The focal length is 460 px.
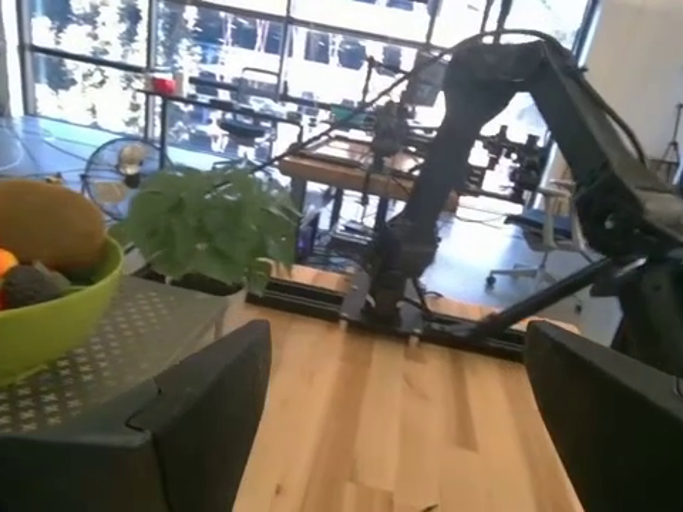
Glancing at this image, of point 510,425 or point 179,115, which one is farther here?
point 179,115

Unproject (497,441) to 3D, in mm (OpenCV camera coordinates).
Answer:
(176, 209, 507)

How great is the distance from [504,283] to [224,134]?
2.637m

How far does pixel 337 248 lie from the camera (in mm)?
2868

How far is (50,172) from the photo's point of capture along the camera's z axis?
134.80 inches

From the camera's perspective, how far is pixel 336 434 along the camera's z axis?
48.3 cm

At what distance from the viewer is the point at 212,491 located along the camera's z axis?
75 millimetres

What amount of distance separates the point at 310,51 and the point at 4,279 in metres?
4.058

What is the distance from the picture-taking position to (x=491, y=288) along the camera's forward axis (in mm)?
2910

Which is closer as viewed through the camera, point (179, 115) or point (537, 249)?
point (537, 249)

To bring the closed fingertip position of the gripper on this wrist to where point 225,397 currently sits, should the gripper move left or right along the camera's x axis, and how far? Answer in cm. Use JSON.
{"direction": "left", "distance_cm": 3.5}

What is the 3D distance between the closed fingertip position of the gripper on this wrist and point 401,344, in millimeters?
580

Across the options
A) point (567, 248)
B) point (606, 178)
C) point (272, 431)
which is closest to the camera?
point (606, 178)

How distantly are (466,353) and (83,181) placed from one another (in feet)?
10.302

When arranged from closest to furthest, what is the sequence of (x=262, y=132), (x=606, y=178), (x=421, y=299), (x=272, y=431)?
(x=606, y=178) → (x=272, y=431) → (x=421, y=299) → (x=262, y=132)

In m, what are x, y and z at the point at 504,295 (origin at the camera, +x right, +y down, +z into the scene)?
(1.017, 0.245, 2.822)

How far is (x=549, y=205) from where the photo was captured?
294.8 cm

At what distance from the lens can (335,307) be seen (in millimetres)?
718

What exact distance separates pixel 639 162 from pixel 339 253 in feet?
8.099

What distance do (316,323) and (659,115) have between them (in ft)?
13.761

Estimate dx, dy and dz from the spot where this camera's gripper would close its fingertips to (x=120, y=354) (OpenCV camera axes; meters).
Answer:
(-0.172, 0.050, 0.223)

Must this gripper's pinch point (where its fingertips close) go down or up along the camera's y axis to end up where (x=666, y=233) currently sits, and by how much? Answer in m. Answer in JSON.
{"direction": "up", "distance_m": 0.036}

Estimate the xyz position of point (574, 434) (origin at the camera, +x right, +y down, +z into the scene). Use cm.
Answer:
(4.4, 3.4, 8.4)

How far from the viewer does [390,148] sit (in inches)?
74.41

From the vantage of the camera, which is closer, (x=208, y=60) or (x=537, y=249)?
(x=537, y=249)

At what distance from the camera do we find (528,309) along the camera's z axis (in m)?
0.661

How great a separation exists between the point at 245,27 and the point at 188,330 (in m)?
4.162
